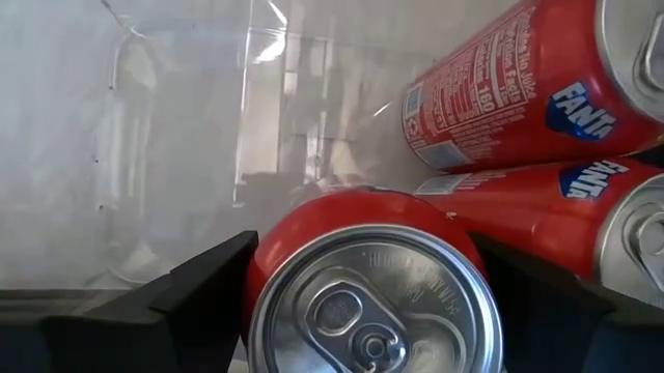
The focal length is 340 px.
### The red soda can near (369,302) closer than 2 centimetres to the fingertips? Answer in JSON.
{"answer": false}

